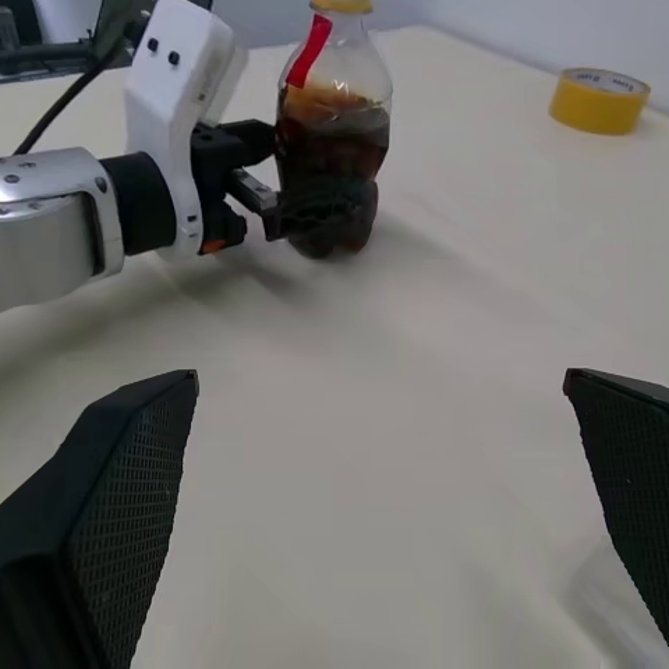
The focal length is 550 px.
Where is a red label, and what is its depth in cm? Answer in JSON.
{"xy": [322, 27], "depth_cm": 28.6}
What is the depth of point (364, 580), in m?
0.207
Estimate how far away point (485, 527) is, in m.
0.227
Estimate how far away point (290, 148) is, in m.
0.307
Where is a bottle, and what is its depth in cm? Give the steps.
Pixel: (335, 103)
Edges: (276, 124), (389, 131)
Apparent span = sqrt((389 - 276)^2 + (131 - 124)^2) = 113 px
True span ≈ 6.4 cm
Distance from the camera = focal length * true span / apparent span = 550 * 6.4 / 113 = 31.2 cm
